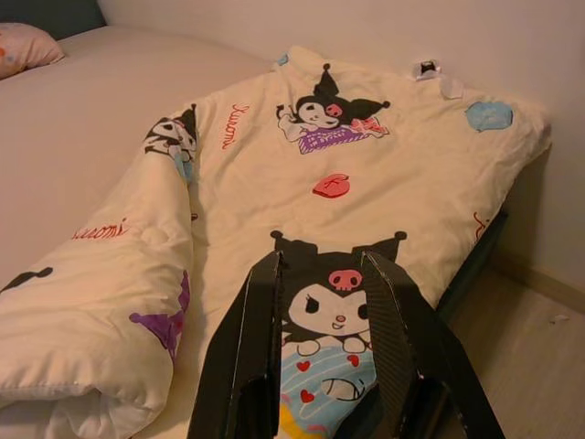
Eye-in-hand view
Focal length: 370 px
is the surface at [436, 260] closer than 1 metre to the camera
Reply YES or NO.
YES

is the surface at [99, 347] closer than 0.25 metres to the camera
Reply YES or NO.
NO

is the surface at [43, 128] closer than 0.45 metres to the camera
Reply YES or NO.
NO

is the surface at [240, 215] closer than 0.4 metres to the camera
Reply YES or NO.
NO

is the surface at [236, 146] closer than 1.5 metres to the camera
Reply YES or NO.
YES

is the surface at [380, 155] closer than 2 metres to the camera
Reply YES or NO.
YES

